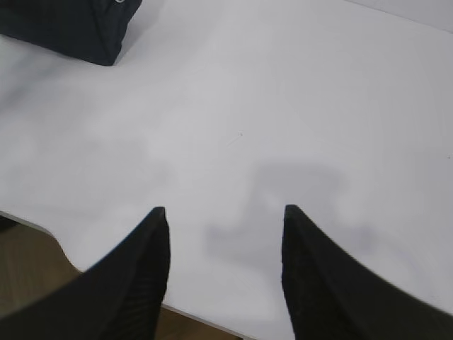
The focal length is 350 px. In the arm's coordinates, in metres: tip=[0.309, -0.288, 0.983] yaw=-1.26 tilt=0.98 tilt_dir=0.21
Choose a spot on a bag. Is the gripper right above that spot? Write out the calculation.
Bag: at (71, 24)
Going straight down, the gripper lands at: (184, 317)
Offset right in the image ≈ -0.151 m
Offset up in the image ≈ 0.313 m
Image right, in the arm's axes = (cos(yaw), sin(yaw)) = (cos(-1.26), sin(-1.26)) = (0.306, -0.952)
Image up, in the arm's axes = (-sin(yaw), cos(yaw)) = (0.952, 0.306)
Move = offset right × image right + offset up × image up = -0.151 × (0.306, -0.952) + 0.313 × (0.952, 0.306) = (0.252, 0.240) m
Goal = tip + move = (0.309, -0.288) + (0.252, 0.240) = (0.561, -0.048) m
Distance to move = √(0.252² + 0.240²) = 0.348 m
Lined up (within 0.02 m)? 0.348 ≥ 0.02, so no
